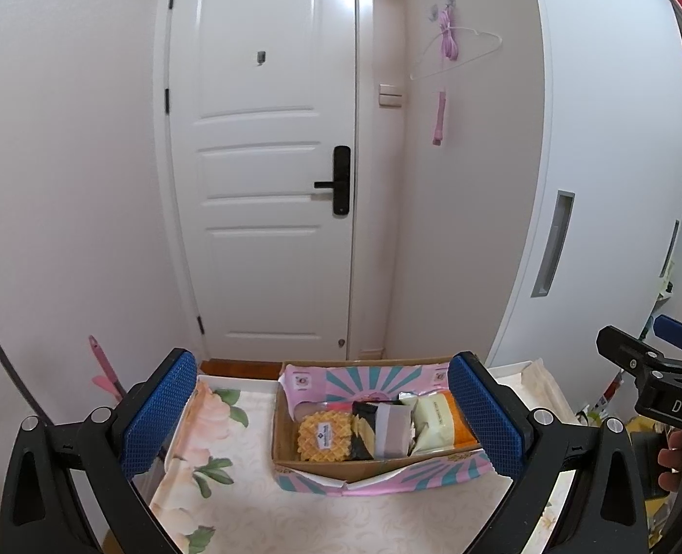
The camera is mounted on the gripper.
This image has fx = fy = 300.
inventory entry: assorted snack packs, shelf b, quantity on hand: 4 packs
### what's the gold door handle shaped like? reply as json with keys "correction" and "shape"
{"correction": "the door handle is black, not gold", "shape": "a lever on a tall rounded plate"}

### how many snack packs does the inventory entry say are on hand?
the entry lists 4 packs on hand.

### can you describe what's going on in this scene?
a cardboard box of packaged snacks sits on a table with a floral cover, facing a white door. a gripper's jaws frame the view, and part of another device and someone's fingers show at the right edge. a clothes hanger hangs on the wall near the door.

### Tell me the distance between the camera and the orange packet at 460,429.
Somewhere near 37.9 cm.

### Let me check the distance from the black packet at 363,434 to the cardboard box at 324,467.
I get 9.2 cm.

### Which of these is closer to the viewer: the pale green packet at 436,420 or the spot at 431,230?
It's the pale green packet at 436,420.

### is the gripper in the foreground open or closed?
it's open

